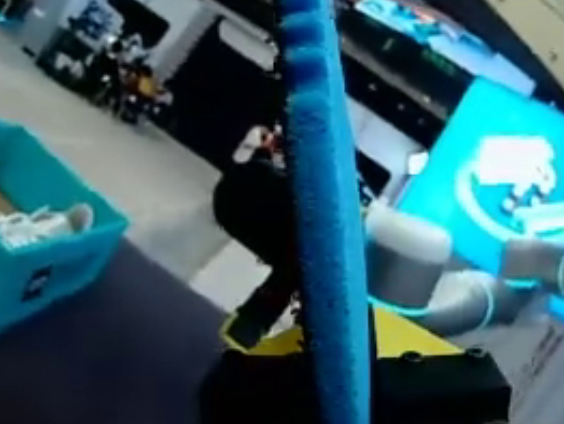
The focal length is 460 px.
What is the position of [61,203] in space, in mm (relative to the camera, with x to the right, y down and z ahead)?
(-405, -1, 768)

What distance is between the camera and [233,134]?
726.9cm

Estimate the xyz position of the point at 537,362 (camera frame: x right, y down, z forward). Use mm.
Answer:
(2077, 1378, 3302)

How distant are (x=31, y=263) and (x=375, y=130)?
689.1 cm

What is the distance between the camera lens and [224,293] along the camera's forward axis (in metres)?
3.899

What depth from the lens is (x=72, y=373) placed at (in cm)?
51.9

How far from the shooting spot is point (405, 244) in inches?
19.20

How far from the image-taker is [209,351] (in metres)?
0.834

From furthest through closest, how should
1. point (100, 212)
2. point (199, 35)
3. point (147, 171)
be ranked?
point (199, 35) > point (147, 171) > point (100, 212)

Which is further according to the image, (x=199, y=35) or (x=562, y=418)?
(x=199, y=35)

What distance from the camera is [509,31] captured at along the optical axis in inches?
216.21

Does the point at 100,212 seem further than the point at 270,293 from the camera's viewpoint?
Yes

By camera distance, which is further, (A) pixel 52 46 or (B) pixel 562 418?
(A) pixel 52 46

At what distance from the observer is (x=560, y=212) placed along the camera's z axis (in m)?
1.330

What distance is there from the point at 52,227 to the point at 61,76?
22.340ft

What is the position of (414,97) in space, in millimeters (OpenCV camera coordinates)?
(2006, -1721, 6572)

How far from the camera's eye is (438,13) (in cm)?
606.2

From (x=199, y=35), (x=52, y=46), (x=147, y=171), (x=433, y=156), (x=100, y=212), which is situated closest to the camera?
(x=100, y=212)

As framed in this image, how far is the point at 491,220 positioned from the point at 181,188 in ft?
16.267

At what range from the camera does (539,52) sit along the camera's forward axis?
5.257 m

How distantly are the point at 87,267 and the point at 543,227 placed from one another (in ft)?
4.443

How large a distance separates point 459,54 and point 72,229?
21.481 feet

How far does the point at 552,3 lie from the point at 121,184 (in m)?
5.504
